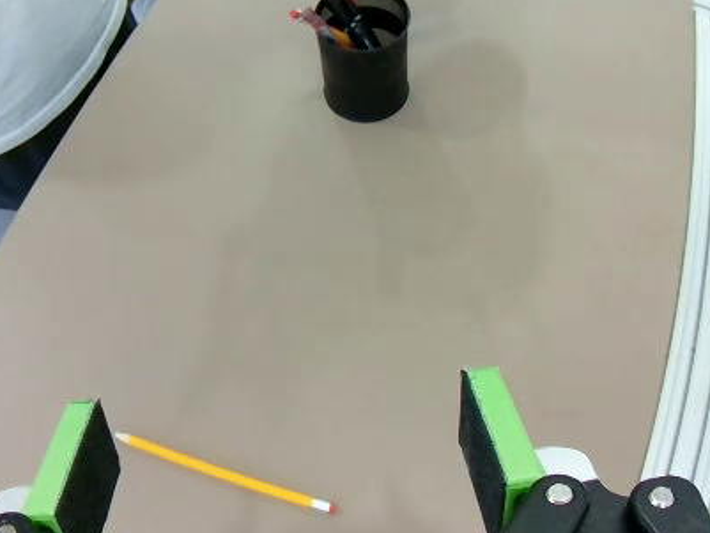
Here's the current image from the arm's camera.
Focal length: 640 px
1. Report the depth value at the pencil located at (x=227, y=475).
around 0.464m
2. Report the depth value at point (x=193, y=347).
around 0.512m
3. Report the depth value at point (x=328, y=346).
around 0.509m
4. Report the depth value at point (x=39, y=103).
around 0.711m
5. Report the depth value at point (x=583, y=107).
around 0.587m
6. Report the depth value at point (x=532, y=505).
around 0.097m
